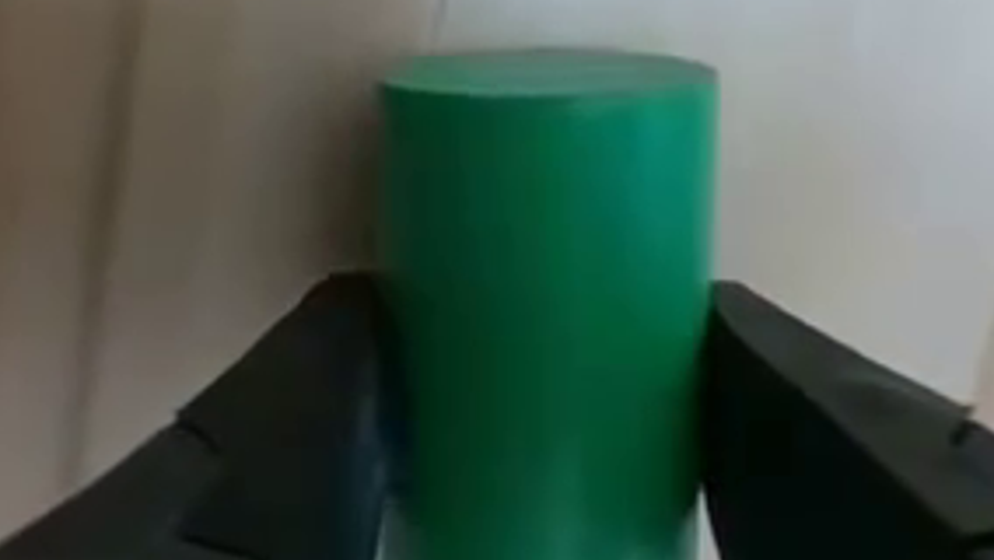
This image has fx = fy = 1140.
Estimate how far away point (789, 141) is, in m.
0.115
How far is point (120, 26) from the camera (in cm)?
10.5
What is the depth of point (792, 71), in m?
0.114
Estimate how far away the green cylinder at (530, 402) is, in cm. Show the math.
True span ≈ 2.3 cm
Edges: (407, 402), (694, 402)
Apparent span = 694 - 407 = 287 px
Depth = focal length * true span / apparent span = 1140 * 2.3 / 287 = 9.1 cm
